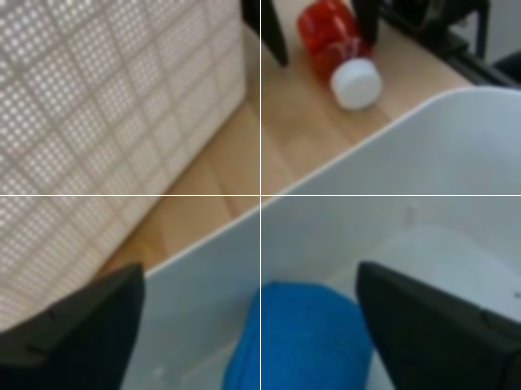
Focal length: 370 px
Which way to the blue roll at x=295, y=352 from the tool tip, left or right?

right

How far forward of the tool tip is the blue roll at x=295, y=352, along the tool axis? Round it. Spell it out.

one centimetre

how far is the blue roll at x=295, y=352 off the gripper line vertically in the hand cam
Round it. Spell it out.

down: four centimetres

